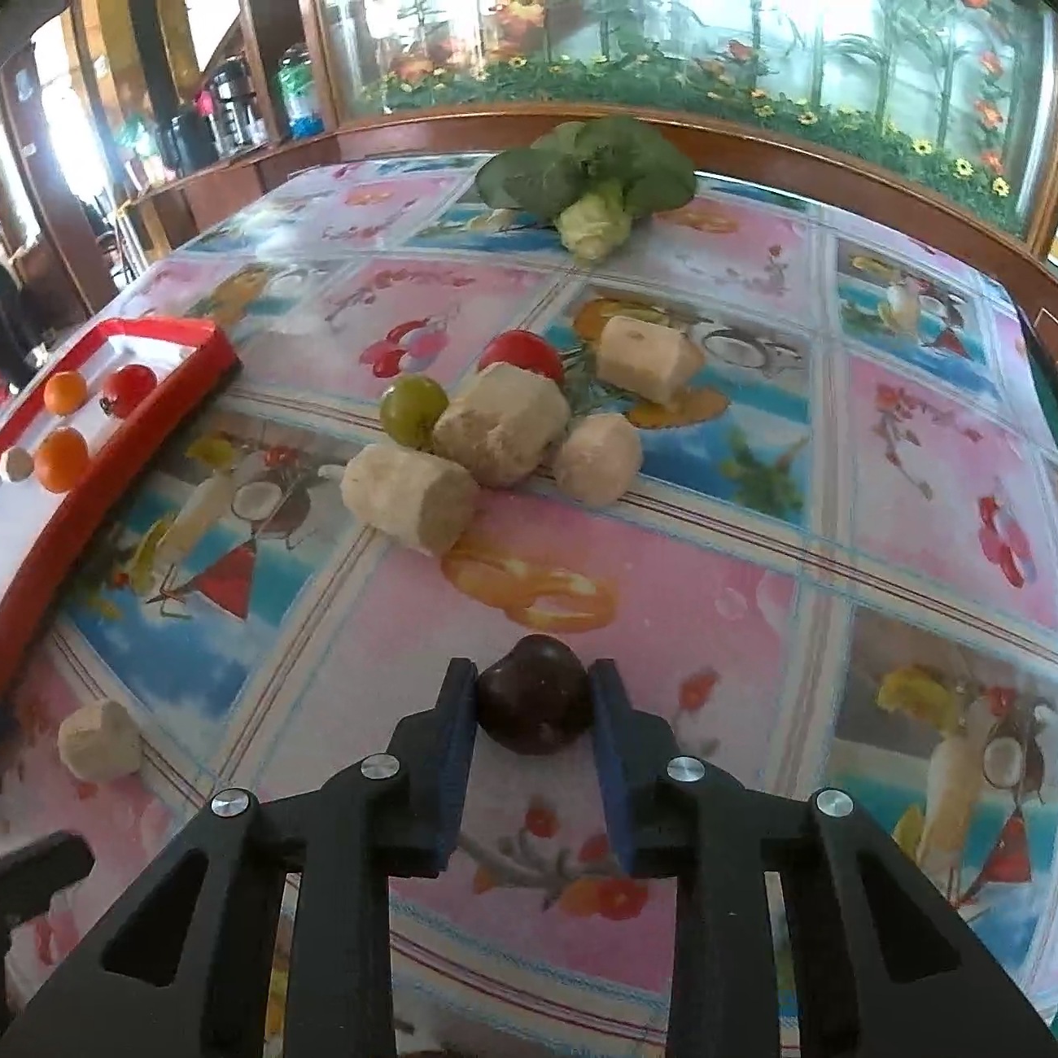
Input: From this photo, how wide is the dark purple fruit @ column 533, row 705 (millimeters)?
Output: 27 millimeters
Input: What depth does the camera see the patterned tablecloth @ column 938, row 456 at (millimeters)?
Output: 166 millimeters
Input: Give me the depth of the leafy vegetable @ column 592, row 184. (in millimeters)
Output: 228 millimeters
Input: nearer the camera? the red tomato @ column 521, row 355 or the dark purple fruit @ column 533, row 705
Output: the dark purple fruit
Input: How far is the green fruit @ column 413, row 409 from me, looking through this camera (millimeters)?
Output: 161 millimeters
